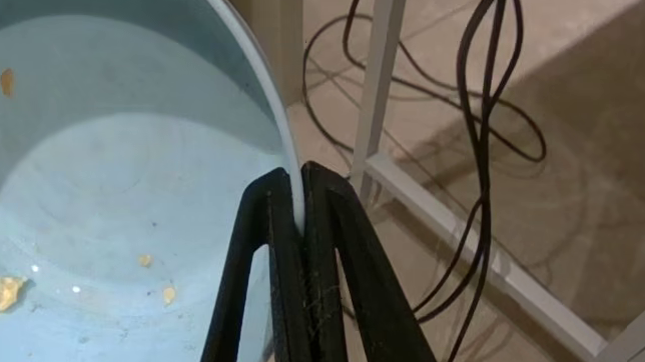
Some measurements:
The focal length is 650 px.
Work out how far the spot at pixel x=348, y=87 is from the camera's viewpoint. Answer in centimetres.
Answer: 104 centimetres
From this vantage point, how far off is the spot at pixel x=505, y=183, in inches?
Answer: 37 inches
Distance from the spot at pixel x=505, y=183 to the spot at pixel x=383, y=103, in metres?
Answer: 0.33 metres
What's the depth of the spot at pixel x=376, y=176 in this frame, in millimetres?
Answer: 759 millimetres
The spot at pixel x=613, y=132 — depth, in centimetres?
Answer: 100 centimetres
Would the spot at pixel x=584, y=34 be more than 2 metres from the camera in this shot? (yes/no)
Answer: no
